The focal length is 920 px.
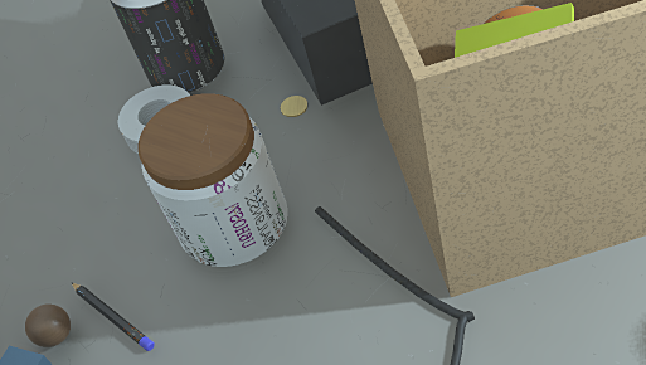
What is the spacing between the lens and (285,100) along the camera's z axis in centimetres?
82.2

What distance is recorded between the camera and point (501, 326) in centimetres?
63.8

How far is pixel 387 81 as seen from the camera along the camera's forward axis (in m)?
0.643

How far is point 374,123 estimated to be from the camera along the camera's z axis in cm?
78.6

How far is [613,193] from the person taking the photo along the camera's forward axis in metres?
0.613

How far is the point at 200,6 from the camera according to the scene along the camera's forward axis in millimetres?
811

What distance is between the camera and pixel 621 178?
603 mm

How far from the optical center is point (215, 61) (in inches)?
33.39

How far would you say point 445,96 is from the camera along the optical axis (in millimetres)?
509
